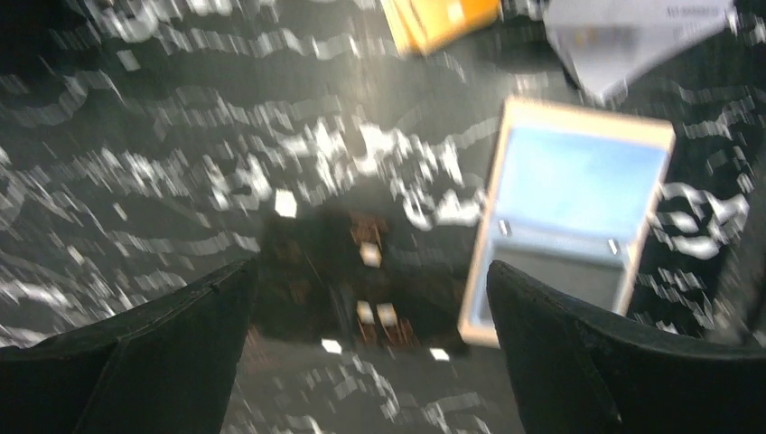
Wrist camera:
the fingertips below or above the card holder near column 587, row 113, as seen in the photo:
Below
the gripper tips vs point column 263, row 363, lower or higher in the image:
Higher
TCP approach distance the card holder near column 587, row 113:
12.7 cm
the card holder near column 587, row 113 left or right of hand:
Right
